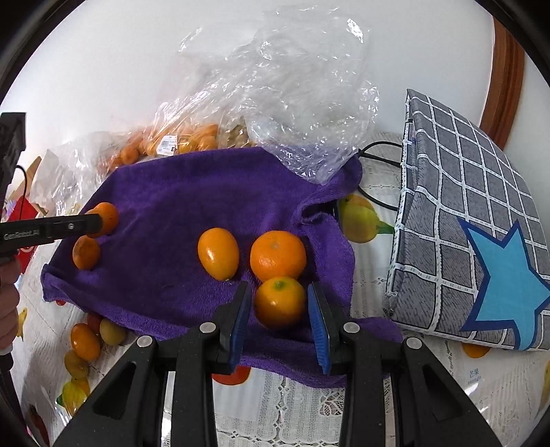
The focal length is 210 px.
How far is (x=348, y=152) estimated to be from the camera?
17.0 cm

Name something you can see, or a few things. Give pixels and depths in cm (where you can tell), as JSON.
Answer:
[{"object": "tablecloth", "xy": [292, 405], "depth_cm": 9.9}, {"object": "grey checked pouch", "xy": [474, 220]}, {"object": "black cord", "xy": [374, 154]}]

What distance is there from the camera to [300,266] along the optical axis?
0.452 feet

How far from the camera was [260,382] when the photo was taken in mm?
111

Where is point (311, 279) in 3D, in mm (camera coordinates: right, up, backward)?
(23, -32, -147)

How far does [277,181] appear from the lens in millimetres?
222

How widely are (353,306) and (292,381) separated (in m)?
0.069

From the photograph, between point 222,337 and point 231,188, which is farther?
point 231,188

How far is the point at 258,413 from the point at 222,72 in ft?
1.398

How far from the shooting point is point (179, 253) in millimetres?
178

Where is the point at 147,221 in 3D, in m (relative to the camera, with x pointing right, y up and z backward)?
(-0.152, 0.014, -0.212)

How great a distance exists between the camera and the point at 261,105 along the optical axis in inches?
9.37

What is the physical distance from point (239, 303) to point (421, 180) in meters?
0.183

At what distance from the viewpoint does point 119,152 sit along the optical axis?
1.021ft

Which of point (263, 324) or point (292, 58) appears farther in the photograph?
point (292, 58)

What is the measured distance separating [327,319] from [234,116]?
0.298 metres

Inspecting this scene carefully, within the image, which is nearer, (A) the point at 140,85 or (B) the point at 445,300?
(B) the point at 445,300

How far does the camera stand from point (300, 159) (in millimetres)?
202
